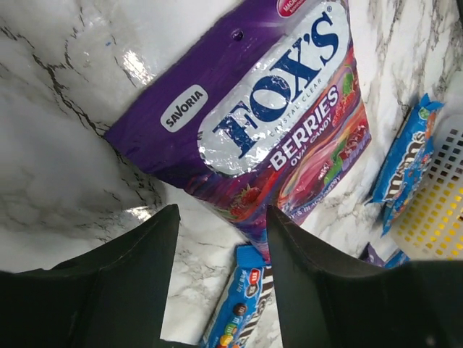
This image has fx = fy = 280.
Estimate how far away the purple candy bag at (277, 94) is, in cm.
13.5
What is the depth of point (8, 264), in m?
0.120
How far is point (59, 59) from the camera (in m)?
0.099
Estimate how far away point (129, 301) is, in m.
0.083
